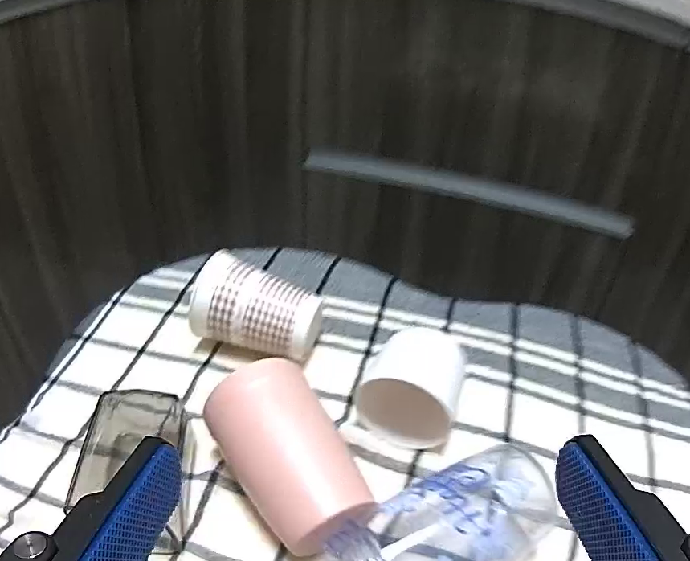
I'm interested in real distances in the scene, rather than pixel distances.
Give an estimate of the distance between pixel [506, 354] and pixel [426, 221]. Answer: 19.4 in
Pixel [451, 529] is less than 4 in from camera, true? Answer: Nope
In this picture, how far from the camera is pixel [598, 245]? Answer: 30.7 in
